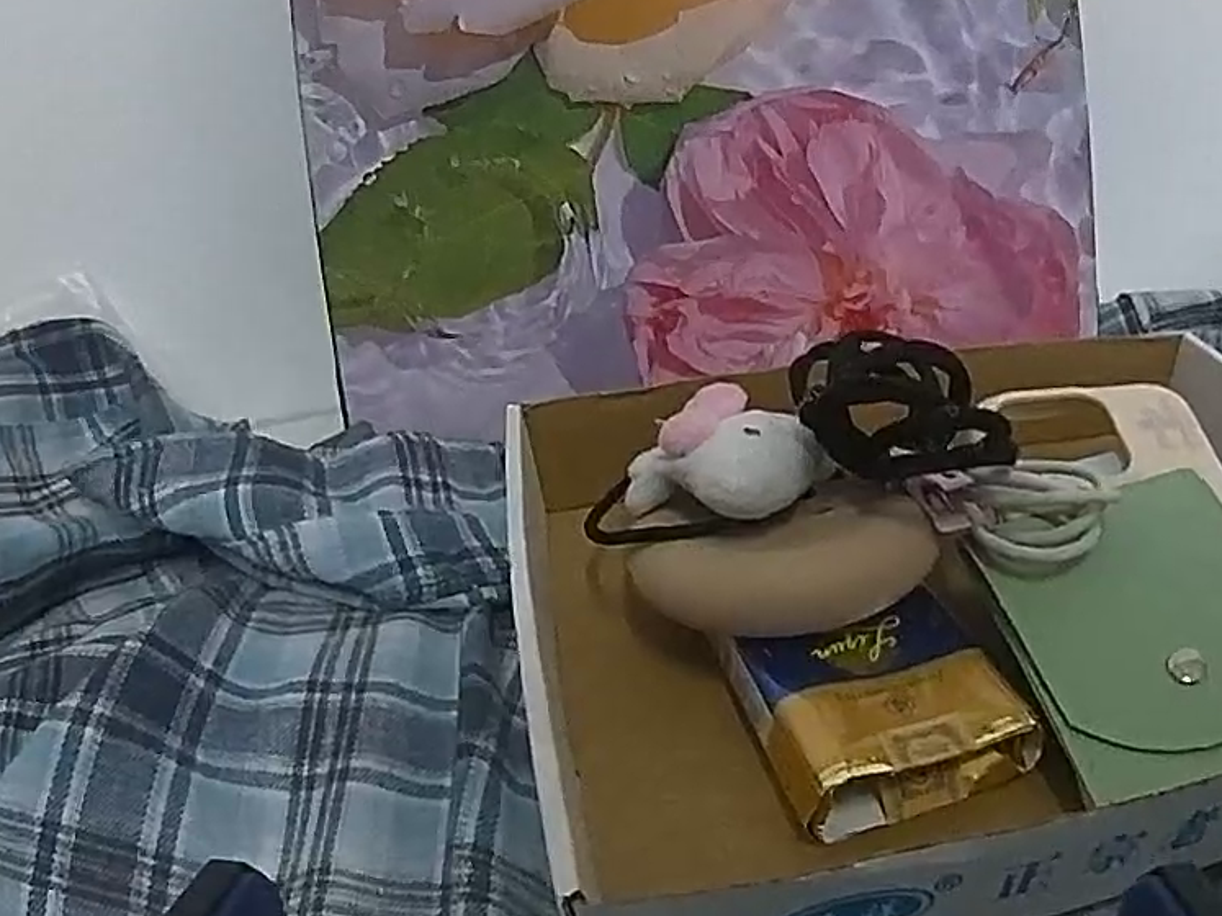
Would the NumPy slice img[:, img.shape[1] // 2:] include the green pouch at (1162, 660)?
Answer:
yes
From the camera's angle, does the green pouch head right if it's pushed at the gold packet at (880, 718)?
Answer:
no
